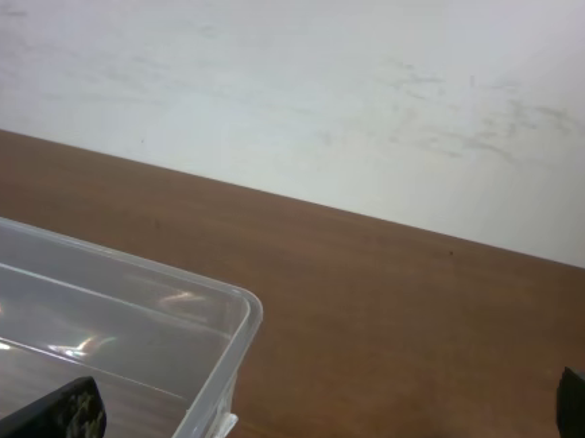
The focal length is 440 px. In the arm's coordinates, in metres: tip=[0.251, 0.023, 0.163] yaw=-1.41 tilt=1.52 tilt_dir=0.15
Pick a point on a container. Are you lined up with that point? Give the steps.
Container: pixel (24, 309)
Where the gripper would land if it went straight down: below the picture
Gap right in the picture ~ -0.175 m
Gap up in the picture ~ 0.170 m
Picture right, in the arm's axes = (cos(yaw), sin(yaw)) = (cos(-1.41), sin(-1.41)) = (0.160, -0.987)
Picture up, in the arm's axes = (-sin(yaw), cos(yaw)) = (0.987, 0.160)
Move = gap right * picture right + gap up * picture up = -0.175 * (0.160, -0.987) + 0.170 * (0.987, 0.160) = (0.140, 0.200) m
New position = tip + move = (0.251, 0.023) + (0.140, 0.200) = (0.391, 0.223) m
Length of the move = sqrt(0.140**2 + 0.200**2) = 0.244 m
Lined up (within 0.02 m)? 0.244 >= 0.02, so no
